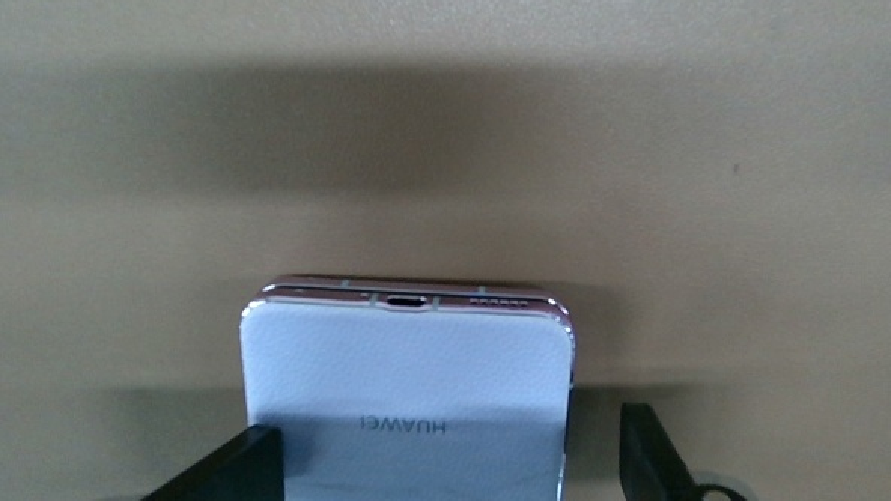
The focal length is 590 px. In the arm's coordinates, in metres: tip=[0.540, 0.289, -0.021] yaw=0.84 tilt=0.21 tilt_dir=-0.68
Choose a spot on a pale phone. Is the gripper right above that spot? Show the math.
Pale phone: at (416, 396)
Going straight down, the gripper lands at: (449, 416)
Error right in the image ≈ -0.005 m
Error up in the image ≈ 0.028 m
Image right, in the arm's axes = (cos(yaw), sin(yaw)) = (cos(0.84), sin(0.84)) = (0.667, 0.745)
Image up, in the arm's axes = (-sin(yaw), cos(yaw)) = (-0.745, 0.667)
Move = error right * image right + error up * image up = -0.005 * (0.667, 0.745) + 0.028 * (-0.745, 0.667) = (-0.024, 0.015) m
Target = tip + move = (0.540, 0.289) + (-0.024, 0.015) = (0.516, 0.304) m
Distance to move = sqrt((-0.024)^2 + 0.015^2) = 0.028 m
Lined up (within 0.02 m)? 0.028 >= 0.02, so no
